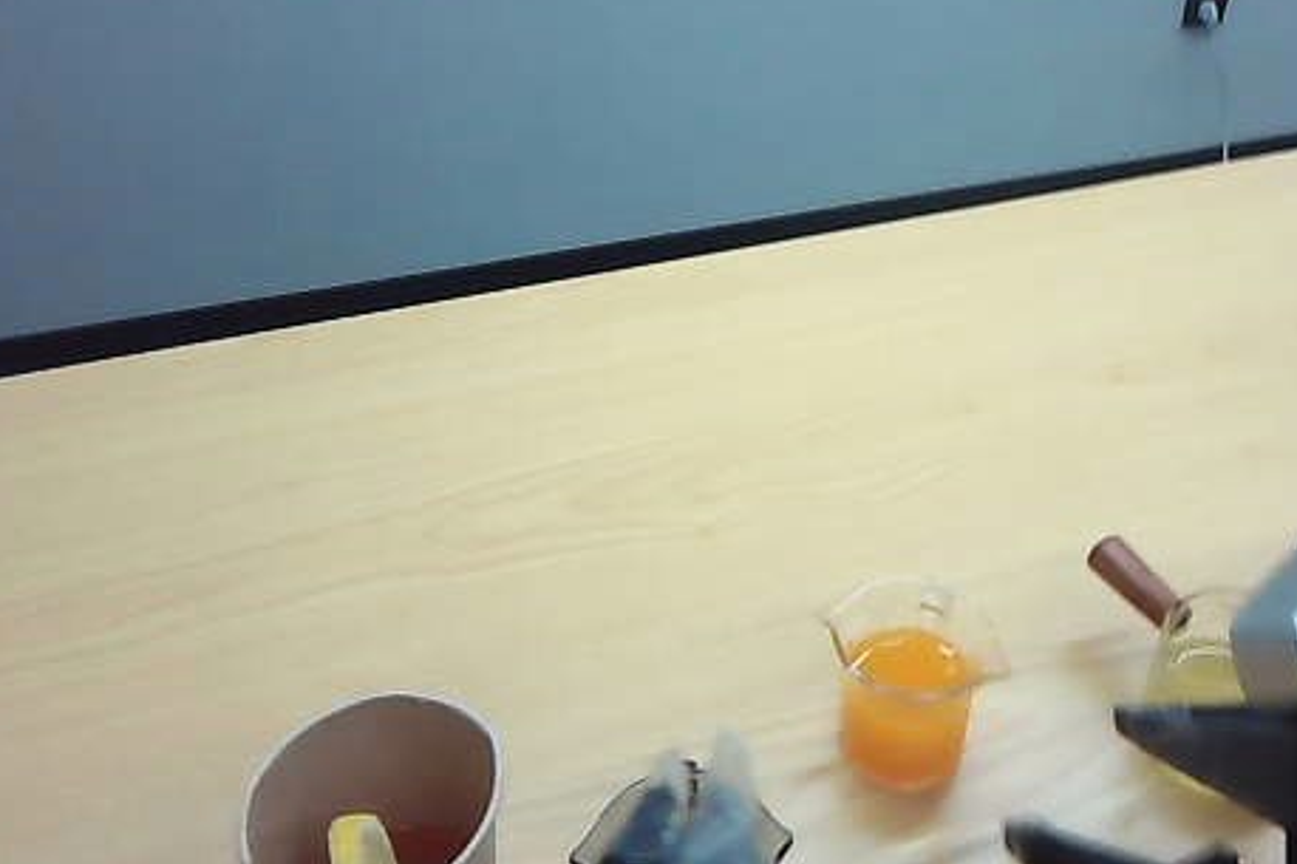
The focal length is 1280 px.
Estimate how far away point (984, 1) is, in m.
2.177
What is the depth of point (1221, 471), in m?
0.658
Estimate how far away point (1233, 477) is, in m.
0.654
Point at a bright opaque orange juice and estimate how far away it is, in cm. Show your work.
Position in the image: (907, 684)
Edge pixels: (889, 784), (920, 626)
Span in the image = √((920 − 889)² + (784 − 626)²) = 161 px
True span ≈ 6.1 cm
Distance from the camera = focal length × true span ÷ span in the image = 1280 × 6.1 ÷ 161 = 48.5 cm
